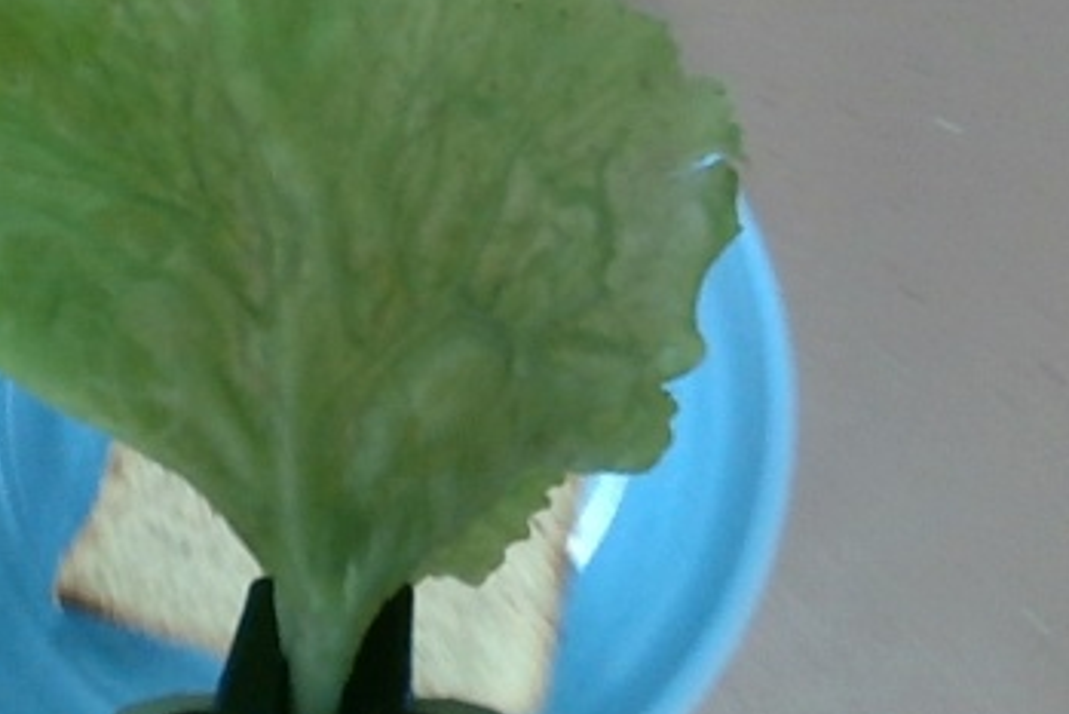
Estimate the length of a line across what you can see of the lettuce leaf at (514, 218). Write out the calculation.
Physical span ≈ 8.9 cm
Endpoints: (129, 445), (723, 96)
Apparent span = √((723 - 129)² + (445 - 96)²) = 689 px
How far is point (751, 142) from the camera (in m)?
0.28
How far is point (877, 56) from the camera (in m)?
0.28
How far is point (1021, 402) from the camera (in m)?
0.27
